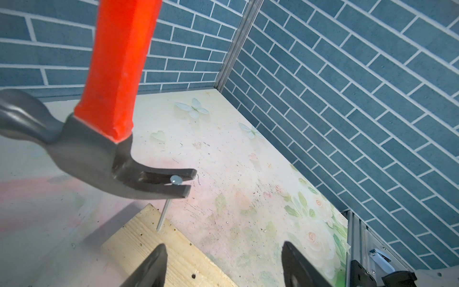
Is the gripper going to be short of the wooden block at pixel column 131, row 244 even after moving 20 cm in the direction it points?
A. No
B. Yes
A

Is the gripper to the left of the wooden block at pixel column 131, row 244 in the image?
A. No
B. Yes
A

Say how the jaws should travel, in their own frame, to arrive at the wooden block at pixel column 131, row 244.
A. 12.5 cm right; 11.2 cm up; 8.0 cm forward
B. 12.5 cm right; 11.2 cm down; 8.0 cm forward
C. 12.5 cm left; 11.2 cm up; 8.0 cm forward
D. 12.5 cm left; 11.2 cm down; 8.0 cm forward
D

